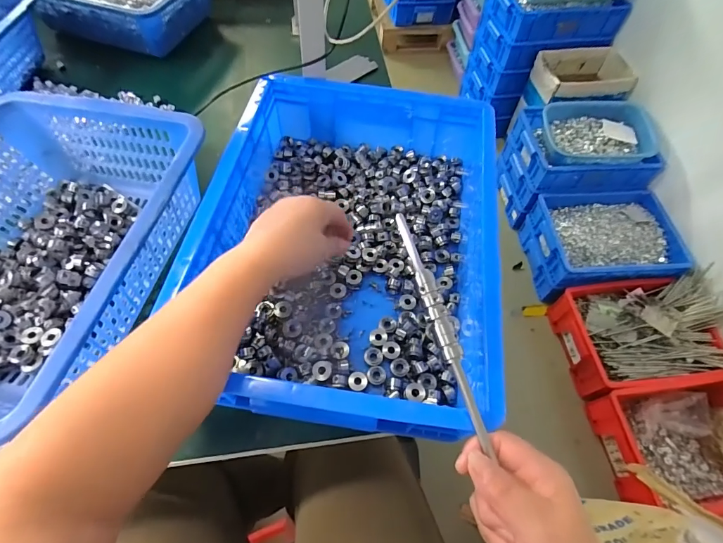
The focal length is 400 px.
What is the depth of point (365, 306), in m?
0.40
